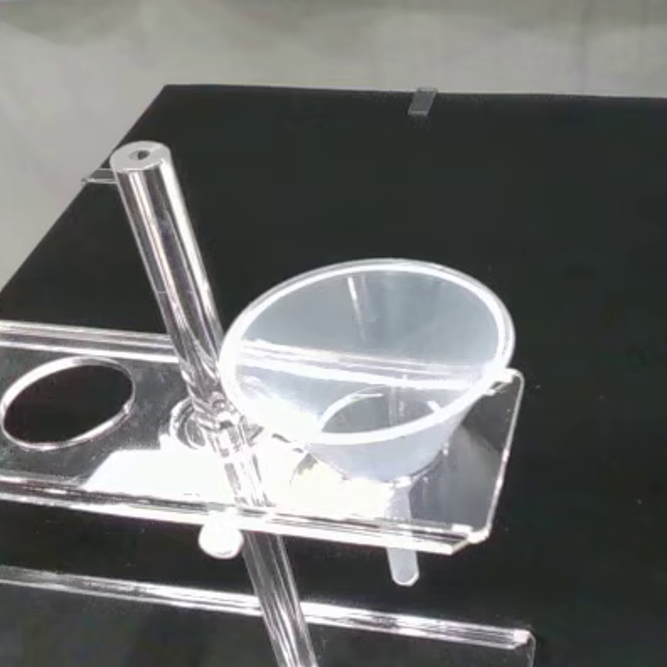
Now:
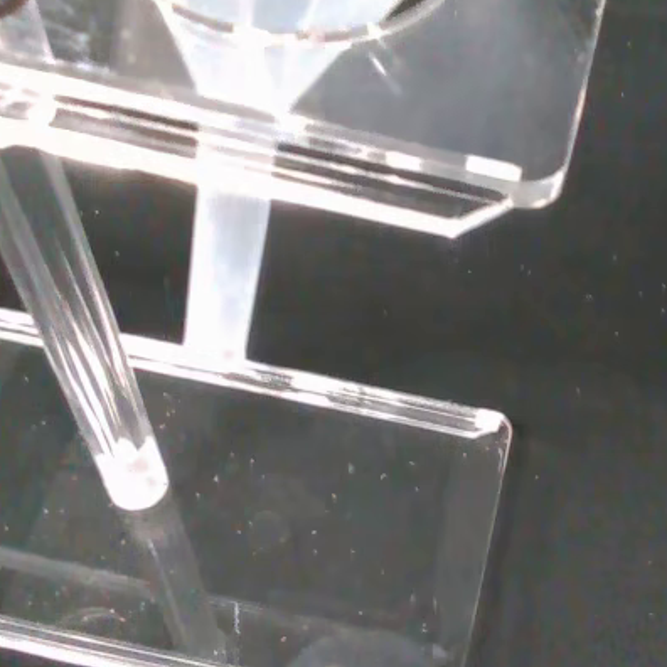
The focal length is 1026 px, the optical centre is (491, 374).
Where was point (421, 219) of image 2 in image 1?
[439, 548]
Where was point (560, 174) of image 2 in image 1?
[487, 525]
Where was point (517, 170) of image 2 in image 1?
[470, 528]
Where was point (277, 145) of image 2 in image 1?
[381, 526]
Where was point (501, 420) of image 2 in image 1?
[528, 635]
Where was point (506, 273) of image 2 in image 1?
[528, 536]
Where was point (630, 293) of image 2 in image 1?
[611, 541]
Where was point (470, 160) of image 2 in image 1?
[453, 526]
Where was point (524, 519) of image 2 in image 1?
out of view
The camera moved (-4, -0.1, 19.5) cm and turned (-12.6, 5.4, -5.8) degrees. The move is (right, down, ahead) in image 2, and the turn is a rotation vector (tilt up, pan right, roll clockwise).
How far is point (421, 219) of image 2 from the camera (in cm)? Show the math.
In image 1: (439, 548)
Lens distortion: small
Without the rotation = (439, 548) rotated by (12.6, -5.4, 5.8) degrees = (336, 310)
Shift in y = 310 - 219 = 91 px
Pixels from centre = 310 - 374 = -64 px
Depth = (focal length * move down - pixels from centre * move ahead) / shift = (1026 * (-0.1) - (-64) * 19.5) / 91 = (-102.6 - (-1248)) / 91 = 1145.4 / 91 = 12.6 cm
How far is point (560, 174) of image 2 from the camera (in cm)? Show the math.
In image 1: (487, 525)
Lens distortion: small
Without the rotation = (487, 525) rotated by (12.6, -5.4, 5.8) degrees = (386, 292)
Shift in x = 386 - 560 = -174 px
Pixels from centre = 386 - 491 = -105 px
Depth = (focal length * move right - pixels from centre * move ahead) / shift = (1026 * (-4) - (-105) * 19.5) / (-174) = (-4104 - (-2047.5)) / (-174) = -2056.5 / (-174) = 11.8 cm
